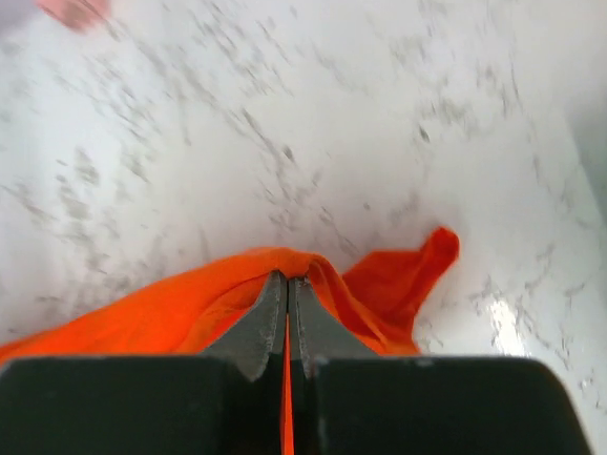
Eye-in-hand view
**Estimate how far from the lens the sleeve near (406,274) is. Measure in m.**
0.348 m.

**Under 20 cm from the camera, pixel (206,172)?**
No.

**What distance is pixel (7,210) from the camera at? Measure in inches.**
21.0 in.

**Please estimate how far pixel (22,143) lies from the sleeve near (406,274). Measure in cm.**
52.6 cm.

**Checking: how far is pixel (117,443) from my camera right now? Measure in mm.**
29 mm.

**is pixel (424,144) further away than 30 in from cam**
No.

